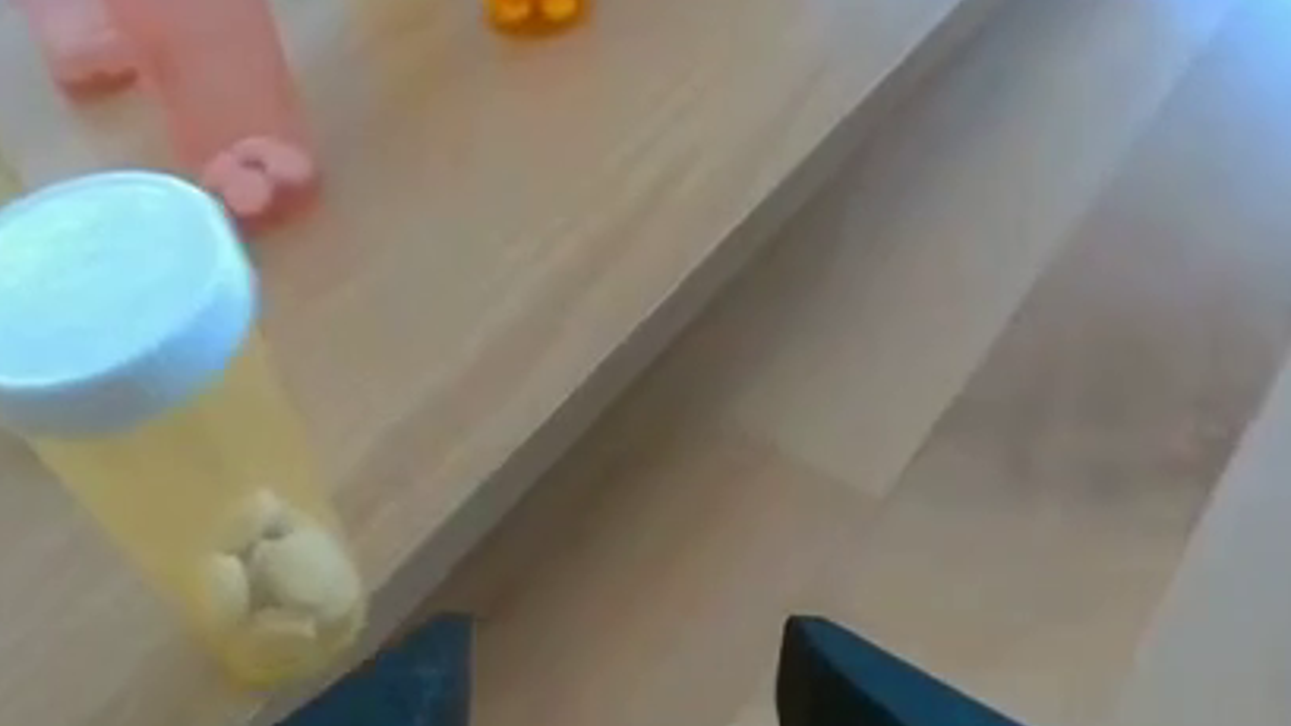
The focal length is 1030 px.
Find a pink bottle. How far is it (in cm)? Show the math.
Pixel: (206, 77)
Opposite edges: (151, 78), (277, 39)
Size in the image = √((277 - 151)² + (78 - 39)²) = 132 px
Real size ≈ 2.2 cm
Distance from the camera = focal length · real size / size in the image = 1030 · 2.2 / 132 = 17.2 cm
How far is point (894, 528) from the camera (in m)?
0.194
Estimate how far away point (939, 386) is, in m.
0.213
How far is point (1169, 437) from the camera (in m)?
0.201
